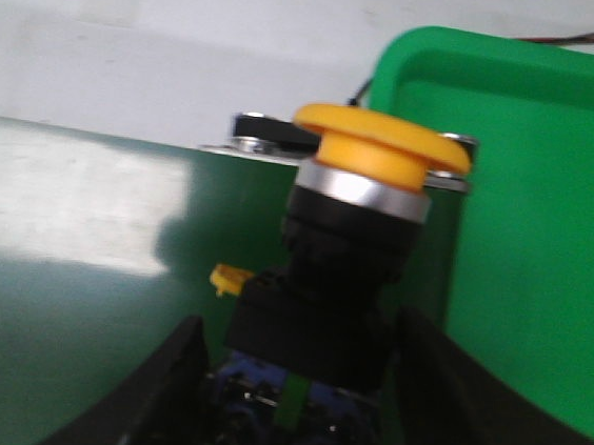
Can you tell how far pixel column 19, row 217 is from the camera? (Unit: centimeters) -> 21.0 cm
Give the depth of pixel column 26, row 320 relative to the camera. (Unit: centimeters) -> 20.8 cm
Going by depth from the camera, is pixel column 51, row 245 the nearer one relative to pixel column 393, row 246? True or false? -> false
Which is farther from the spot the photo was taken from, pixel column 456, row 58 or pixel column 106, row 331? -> pixel column 456, row 58
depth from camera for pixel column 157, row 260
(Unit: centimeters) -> 21.9 cm
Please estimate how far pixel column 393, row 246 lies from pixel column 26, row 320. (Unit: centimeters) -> 16.8 cm
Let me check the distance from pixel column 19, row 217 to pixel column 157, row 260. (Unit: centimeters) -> 5.6 cm
